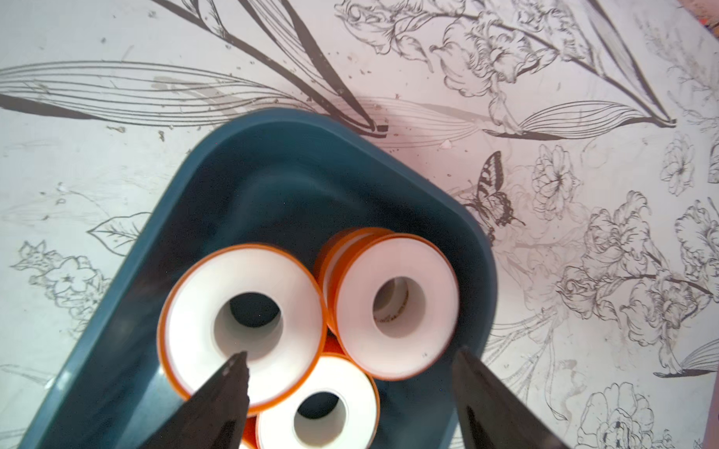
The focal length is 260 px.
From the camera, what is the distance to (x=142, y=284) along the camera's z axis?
0.106 metres

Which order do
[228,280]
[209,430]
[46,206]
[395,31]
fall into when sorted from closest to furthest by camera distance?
[209,430], [228,280], [46,206], [395,31]

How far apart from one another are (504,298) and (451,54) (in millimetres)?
196

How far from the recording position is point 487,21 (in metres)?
0.224

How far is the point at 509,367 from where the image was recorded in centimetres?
23.3

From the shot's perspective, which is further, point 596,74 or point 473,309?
point 596,74

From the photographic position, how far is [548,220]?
0.244 metres

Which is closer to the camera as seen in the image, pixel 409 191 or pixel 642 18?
pixel 409 191

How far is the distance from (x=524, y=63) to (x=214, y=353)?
0.306 metres

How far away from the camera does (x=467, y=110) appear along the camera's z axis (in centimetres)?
21.9

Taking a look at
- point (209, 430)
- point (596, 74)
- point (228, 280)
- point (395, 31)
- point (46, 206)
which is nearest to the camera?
point (209, 430)

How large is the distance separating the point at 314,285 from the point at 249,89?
0.129 m

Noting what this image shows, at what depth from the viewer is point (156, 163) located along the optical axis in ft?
0.511

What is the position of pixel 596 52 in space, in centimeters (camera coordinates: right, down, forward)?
(23.2, -15.7, 26.0)

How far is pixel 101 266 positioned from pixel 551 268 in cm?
33.9

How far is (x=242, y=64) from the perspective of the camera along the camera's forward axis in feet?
0.555

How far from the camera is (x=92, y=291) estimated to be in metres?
0.147

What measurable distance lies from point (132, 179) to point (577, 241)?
359mm

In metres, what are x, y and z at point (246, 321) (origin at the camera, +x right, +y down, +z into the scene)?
(-0.073, 0.058, 0.168)

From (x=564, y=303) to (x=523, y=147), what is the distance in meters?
0.141

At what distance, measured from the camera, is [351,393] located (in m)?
0.158

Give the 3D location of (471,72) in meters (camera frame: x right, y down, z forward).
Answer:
(0.093, -0.118, 0.220)

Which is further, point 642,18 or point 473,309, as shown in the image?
point 642,18
